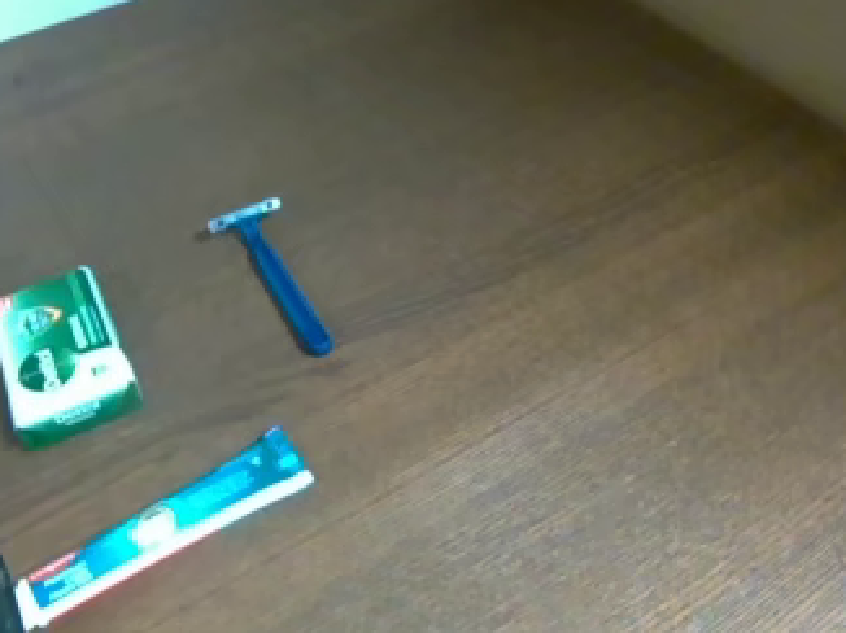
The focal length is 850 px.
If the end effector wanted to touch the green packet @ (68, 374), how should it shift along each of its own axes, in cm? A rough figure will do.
Left: 17cm; down: 13cm; forward: 28cm
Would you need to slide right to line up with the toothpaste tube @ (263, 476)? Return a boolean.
False
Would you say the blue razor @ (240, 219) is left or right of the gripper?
Left
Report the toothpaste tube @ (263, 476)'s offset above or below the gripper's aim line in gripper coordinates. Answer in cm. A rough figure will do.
Down: 16cm
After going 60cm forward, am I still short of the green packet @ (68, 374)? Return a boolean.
False
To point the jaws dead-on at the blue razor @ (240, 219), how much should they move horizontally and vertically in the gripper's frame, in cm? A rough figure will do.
Left: 11cm; down: 10cm
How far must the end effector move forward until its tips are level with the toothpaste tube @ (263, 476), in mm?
Around 242mm
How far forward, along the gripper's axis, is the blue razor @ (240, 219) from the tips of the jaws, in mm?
Around 400mm
